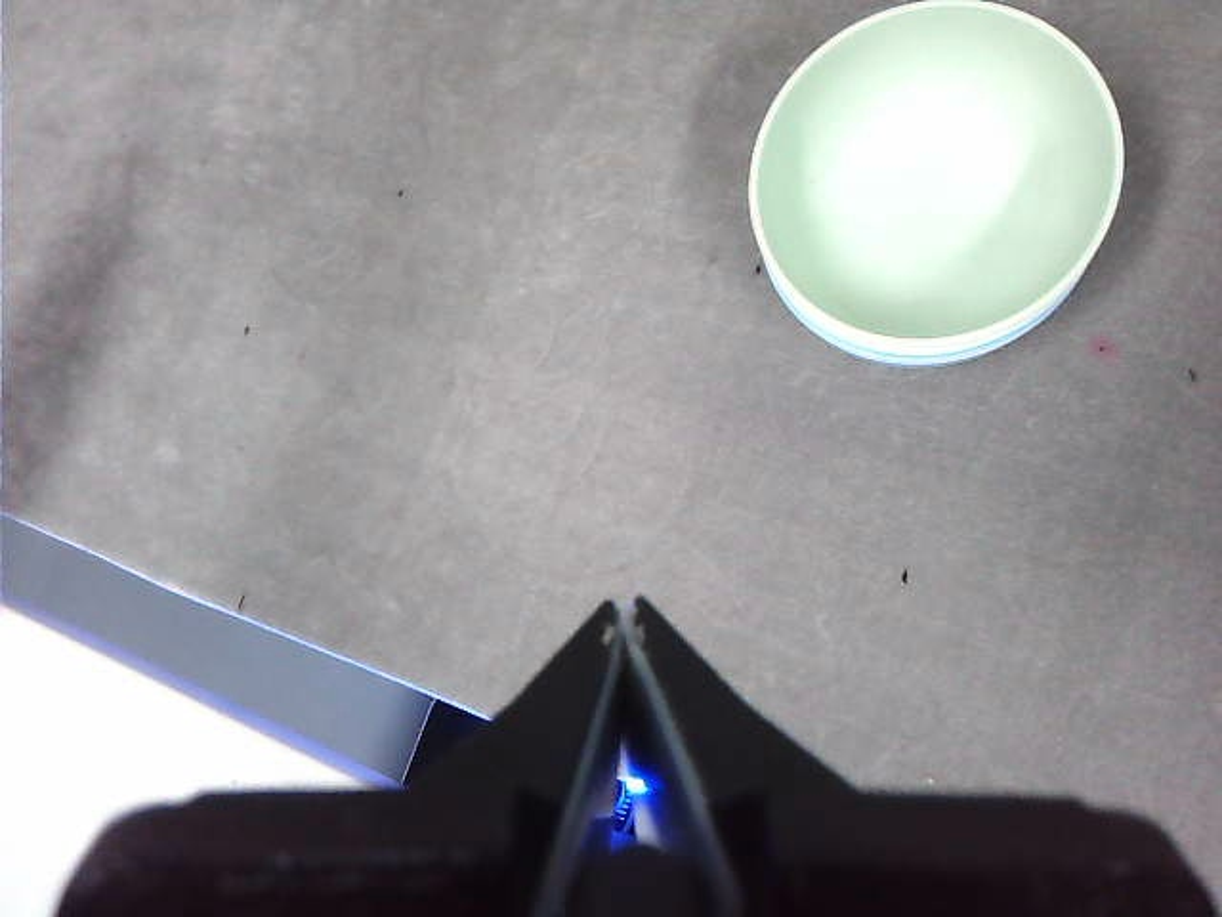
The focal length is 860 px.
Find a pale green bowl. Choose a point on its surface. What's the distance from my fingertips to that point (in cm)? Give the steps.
Where the fingertips would meet: pixel (625, 621), depth: about 13.4 cm
Pale green bowl: pixel (940, 153), depth: about 40.3 cm
Ahead = object depth - fingertip depth = 40.3 - 13.4 = 26.9 cm
Right of the fingertips: about 14.6 cm
Down from the fingertips: about -16.6 cm
Distance = sqrt(ahead^2 + right^2 + down^2) = sqrt(26.9^2 + 14.6^2 + (-16.6)^2) = 34.8 cm
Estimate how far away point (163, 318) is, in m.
0.526
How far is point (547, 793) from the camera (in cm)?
7.5
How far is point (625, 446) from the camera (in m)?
0.432
